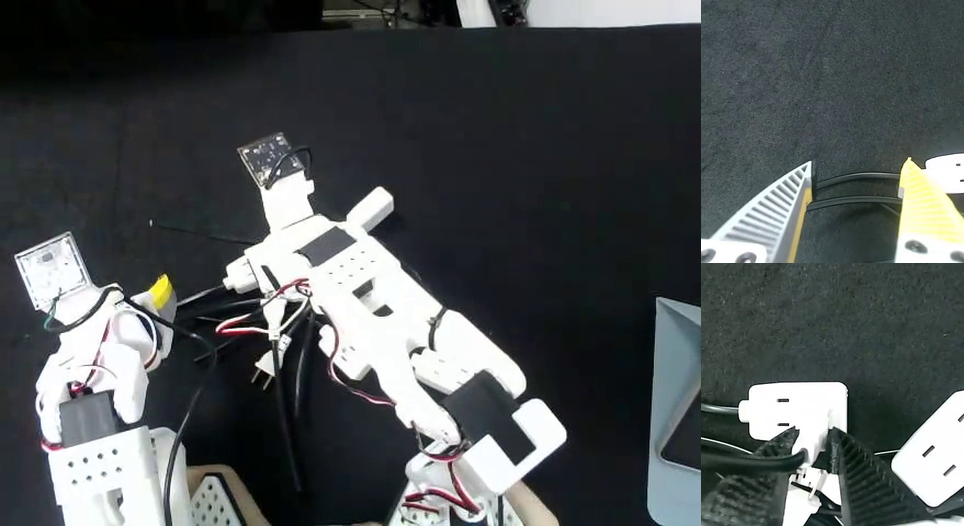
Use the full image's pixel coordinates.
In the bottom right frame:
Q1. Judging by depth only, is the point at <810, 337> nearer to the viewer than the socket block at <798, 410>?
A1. No.

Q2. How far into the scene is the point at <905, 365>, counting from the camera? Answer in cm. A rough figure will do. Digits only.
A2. 16

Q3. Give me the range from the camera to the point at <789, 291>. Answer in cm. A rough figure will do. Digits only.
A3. 16

